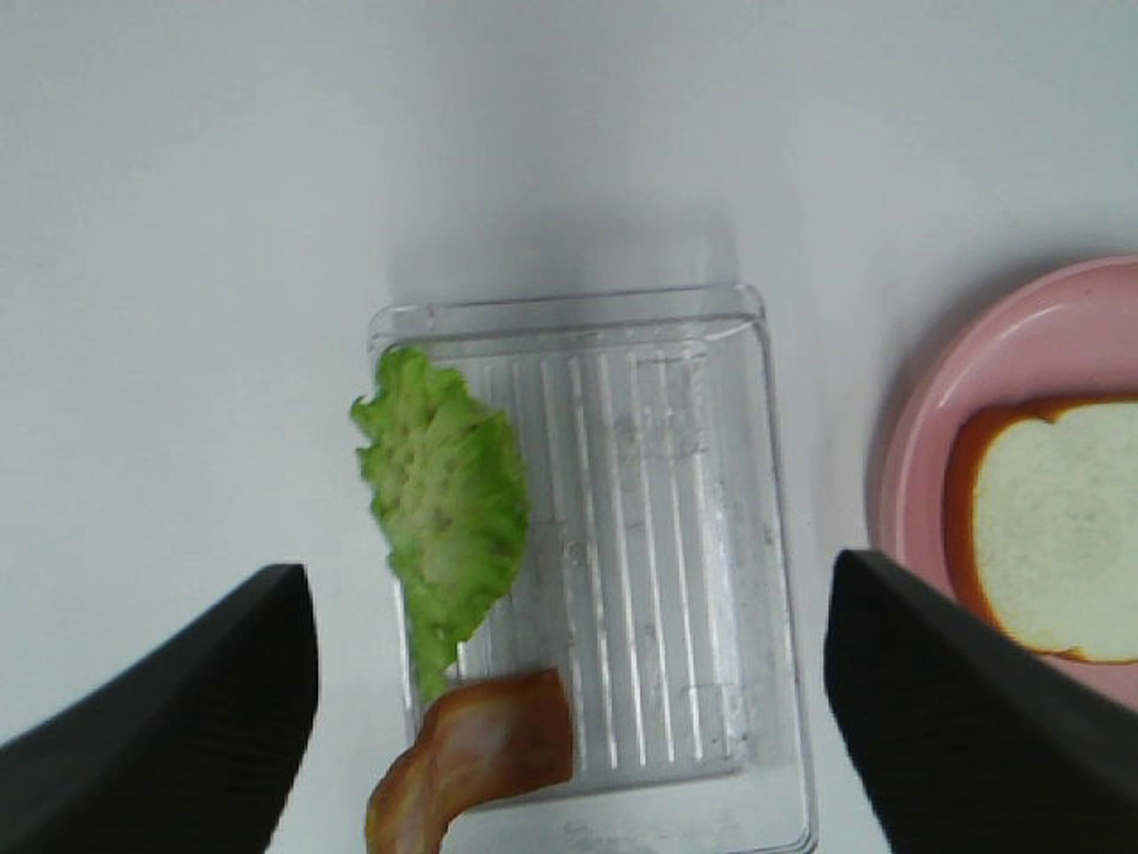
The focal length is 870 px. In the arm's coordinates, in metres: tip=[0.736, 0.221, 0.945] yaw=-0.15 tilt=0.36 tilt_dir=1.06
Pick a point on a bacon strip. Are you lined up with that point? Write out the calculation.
Bacon strip: pixel (495, 739)
Going straight down, the gripper lands at: (481, 458)
Error right in the image: about 0.008 m
Error up in the image: about -0.104 m
Image right, in the arm's axes = (cos(yaw), sin(yaw)) = (cos(-0.15), sin(-0.15)) = (0.989, -0.149)
Image up, in the arm's axes = (-sin(yaw), cos(yaw)) = (0.149, 0.989)
Move = error right * image right + error up * image up = 0.008 * (0.989, -0.149) + (-0.104) * (0.149, 0.989) = (-0.008, -0.104) m
Target = tip + move = (0.736, 0.221) + (-0.008, -0.104) = (0.728, 0.117) m
Length of the move = sqrt((-0.008)^2 + (-0.104)^2) = 0.104 m
Lined up (within 0.02 m)? 0.104 >= 0.02, so no
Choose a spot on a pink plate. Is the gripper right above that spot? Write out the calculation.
Pink plate: pixel (1060, 337)
Going straight down, the gripper lands at: (481, 458)
Error right in the image: about 0.231 m
Error up in the image: about 0.050 m
Image right, in the arm's axes = (cos(yaw), sin(yaw)) = (cos(-0.15), sin(-0.15)) = (0.989, -0.149)
Image up, in the arm's axes = (-sin(yaw), cos(yaw)) = (0.149, 0.989)
Move = error right * image right + error up * image up = 0.231 * (0.989, -0.149) + 0.050 * (0.149, 0.989) = (0.236, 0.015) m
Target = tip + move = (0.736, 0.221) + (0.236, 0.015) = (0.972, 0.236) m
Length of the move = sqrt(0.236^2 + 0.015^2) = 0.236 m
Lined up (within 0.02 m)? 0.236 >= 0.02, so no
